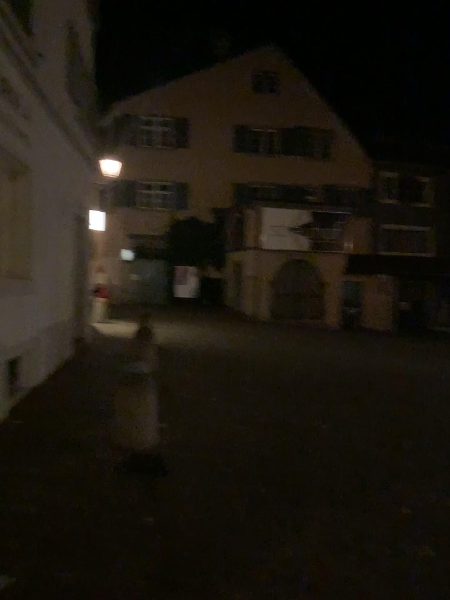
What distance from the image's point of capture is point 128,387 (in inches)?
173

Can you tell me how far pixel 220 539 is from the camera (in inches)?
117

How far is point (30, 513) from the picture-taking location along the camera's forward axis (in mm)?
3066

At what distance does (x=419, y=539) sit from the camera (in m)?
3.21

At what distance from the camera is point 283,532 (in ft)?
10.3

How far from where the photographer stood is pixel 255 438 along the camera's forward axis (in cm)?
475

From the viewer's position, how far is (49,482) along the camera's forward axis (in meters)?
3.51

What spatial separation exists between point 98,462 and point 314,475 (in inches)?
68.2

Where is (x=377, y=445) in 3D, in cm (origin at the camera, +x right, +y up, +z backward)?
(148, -147, -483)

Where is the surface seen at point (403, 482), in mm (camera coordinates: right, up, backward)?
(1455, -1539, -4055)

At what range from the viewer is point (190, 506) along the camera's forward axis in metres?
3.35

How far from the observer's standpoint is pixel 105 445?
169 inches

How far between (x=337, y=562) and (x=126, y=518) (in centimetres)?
129

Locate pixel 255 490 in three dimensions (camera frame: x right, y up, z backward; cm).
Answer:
(23, -146, -370)
